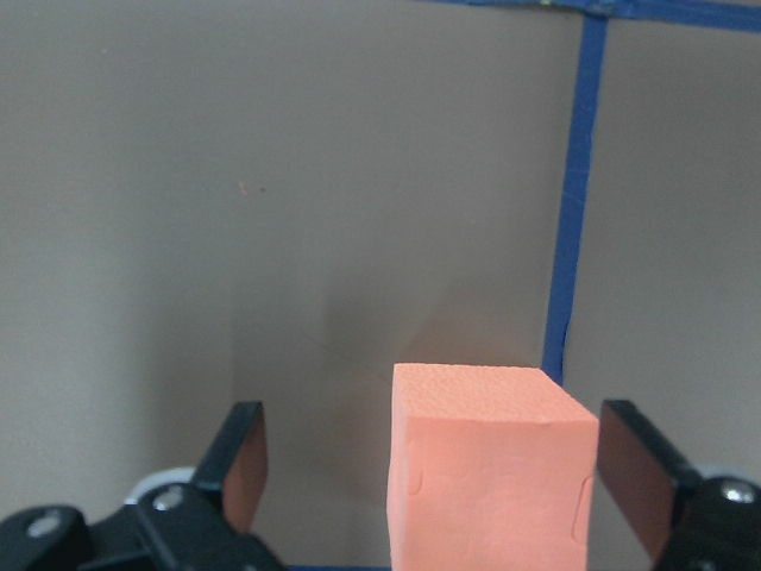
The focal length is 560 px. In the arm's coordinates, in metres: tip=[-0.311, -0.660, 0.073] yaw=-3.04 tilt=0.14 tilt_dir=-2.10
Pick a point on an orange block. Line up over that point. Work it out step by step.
Orange block: at (495, 446)
Going straight down, the gripper lands at: (422, 398)
Error right in the picture ~ 0.021 m
Error up in the picture ~ -0.013 m
Picture right, in the arm's axes = (cos(yaw), sin(yaw)) = (cos(-3.04), sin(-3.04)) = (-0.995, -0.101)
Picture up, in the arm's axes = (-sin(yaw), cos(yaw)) = (0.101, -0.995)
Move = error right * picture right + error up * picture up = 0.021 * (-0.995, -0.101) + (-0.013) * (0.101, -0.995) = (-0.022, 0.011) m
Target = tip + move = (-0.311, -0.660) + (-0.022, 0.011) = (-0.333, -0.649) m
Distance to move = sqrt((-0.022)**2 + 0.011**2) = 0.025 m
Lined up to begin with (within 0.02 m)? 0.025 >= 0.02, so no
